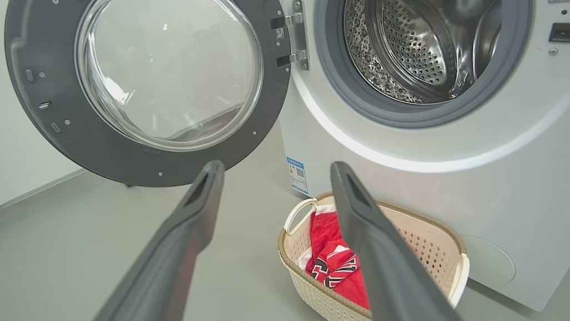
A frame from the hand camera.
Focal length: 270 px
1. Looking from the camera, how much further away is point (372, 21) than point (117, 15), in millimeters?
Close to 126 millimeters.
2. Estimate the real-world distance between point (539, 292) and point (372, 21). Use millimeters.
Best guess: 534 millimeters.
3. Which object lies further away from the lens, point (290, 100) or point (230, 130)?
Point (290, 100) is farther.
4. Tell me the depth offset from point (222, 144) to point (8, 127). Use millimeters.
It's 296 millimeters deeper.
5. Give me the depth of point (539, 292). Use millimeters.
It's about 441 millimeters away.
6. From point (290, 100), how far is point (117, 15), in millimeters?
About 384 millimeters apart.
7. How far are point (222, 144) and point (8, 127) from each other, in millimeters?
That's roughly 875 millimeters.
